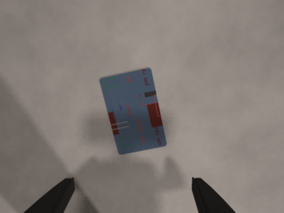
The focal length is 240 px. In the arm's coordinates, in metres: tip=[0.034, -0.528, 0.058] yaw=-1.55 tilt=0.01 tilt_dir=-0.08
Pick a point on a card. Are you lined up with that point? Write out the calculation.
Card: pixel (133, 111)
Where the gripper would land: (139, 120)
Error right in the picture ~ -0.006 m
Error up in the picture ~ 0.010 m
Picture right, in the arm's axes = (cos(yaw), sin(yaw)) = (cos(-1.55), sin(-1.55)) = (0.021, -1.000)
Picture up, in the arm's axes = (-sin(yaw), cos(yaw)) = (1.000, 0.021)
Move = error right * picture right + error up * picture up = -0.006 * (0.021, -1.000) + 0.010 * (1.000, 0.021) = (0.010, 0.006) m
Goal = tip + move = (0.034, -0.528) + (0.010, 0.006) = (0.044, -0.522) m
Distance to move = sqrt(0.010**2 + 0.006**2) = 0.012 m
Lined up (within 0.02 m)? 0.012 < 0.02, so yes
